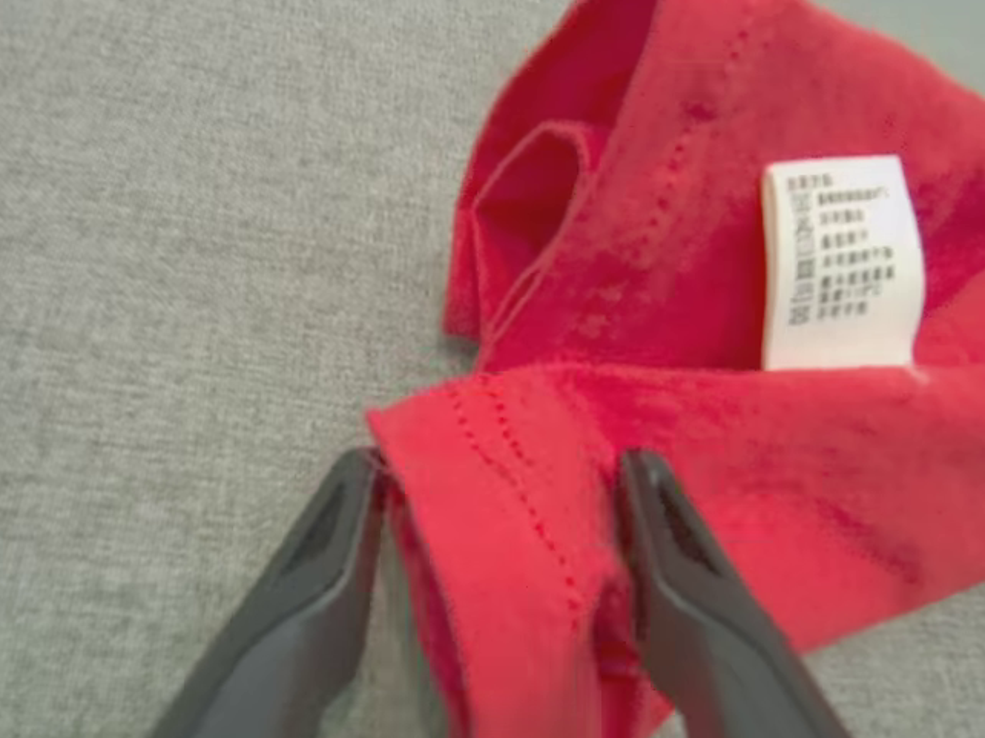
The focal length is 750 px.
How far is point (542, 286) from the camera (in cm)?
10.1
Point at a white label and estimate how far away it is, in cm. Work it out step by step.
Position in the image: (843, 240)
Endpoints: (843, 158), (843, 367)
Apparent span = 367 - 158 = 209 px
Physical span ≈ 3.0 cm
Distance = focal length · physical span / apparent span = 750 · 3.0 / 209 = 10.8 cm
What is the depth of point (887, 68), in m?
0.10
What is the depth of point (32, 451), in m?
0.10
